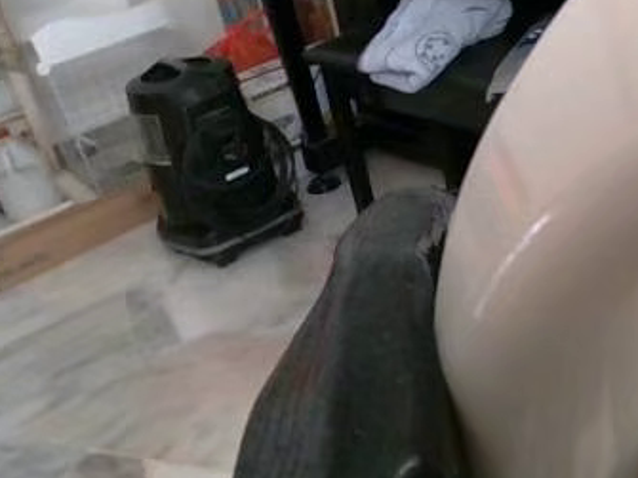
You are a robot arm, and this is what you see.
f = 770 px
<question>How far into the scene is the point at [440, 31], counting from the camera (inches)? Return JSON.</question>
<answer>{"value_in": 45.6}</answer>
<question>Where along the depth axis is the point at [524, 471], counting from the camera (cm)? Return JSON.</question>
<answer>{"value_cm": 6.8}</answer>
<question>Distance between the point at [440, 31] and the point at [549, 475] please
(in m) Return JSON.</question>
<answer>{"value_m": 1.155}</answer>
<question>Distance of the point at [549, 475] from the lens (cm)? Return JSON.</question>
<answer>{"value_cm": 6.8}</answer>
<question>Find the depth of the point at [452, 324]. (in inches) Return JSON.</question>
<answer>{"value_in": 2.5}</answer>
